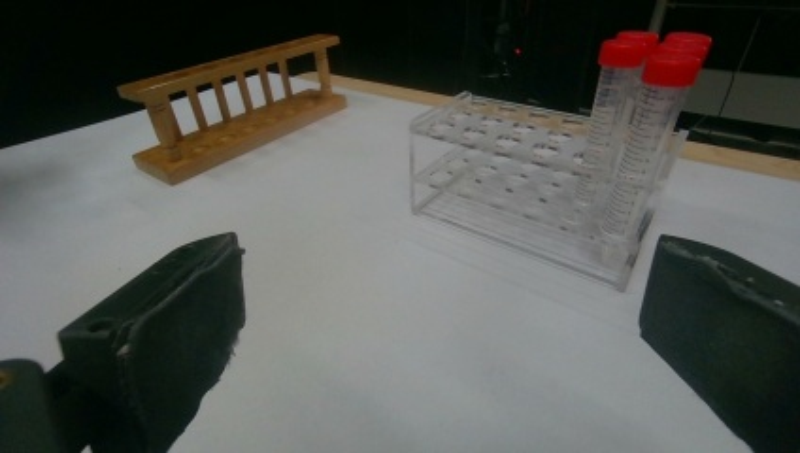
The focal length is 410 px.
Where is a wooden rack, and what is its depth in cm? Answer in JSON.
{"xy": [183, 155], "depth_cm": 39.0}
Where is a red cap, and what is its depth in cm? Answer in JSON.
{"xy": [670, 68], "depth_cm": 19.2}
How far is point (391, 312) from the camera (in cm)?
23.6
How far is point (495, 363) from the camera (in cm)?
20.4
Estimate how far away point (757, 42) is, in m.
1.479
